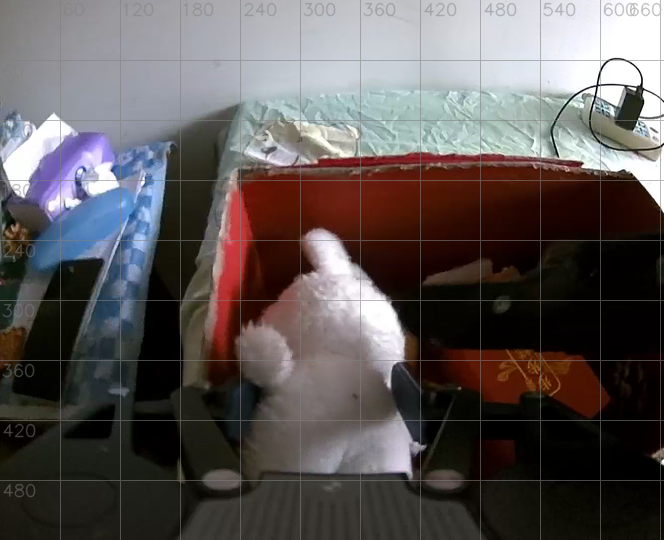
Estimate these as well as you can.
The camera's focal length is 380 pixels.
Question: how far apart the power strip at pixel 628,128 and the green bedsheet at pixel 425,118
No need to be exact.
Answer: roughly 14 in

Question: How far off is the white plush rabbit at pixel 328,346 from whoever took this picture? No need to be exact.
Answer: roughly 6 in

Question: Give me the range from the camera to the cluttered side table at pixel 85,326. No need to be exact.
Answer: roughly 12 in

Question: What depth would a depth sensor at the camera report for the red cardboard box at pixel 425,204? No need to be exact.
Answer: roughly 9 in

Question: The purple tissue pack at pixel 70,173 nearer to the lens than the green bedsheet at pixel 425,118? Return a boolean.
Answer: true

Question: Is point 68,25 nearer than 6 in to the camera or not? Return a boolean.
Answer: false

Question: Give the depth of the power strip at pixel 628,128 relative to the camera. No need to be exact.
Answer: roughly 18 in

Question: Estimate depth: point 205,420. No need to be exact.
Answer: roughly 3 in

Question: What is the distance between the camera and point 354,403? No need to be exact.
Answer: roughly 5 in

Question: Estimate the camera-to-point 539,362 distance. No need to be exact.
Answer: roughly 8 in

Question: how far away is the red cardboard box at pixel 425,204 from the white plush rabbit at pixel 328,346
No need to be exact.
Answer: roughly 5 in

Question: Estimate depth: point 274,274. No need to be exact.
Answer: roughly 11 in

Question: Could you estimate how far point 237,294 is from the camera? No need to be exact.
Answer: roughly 7 in

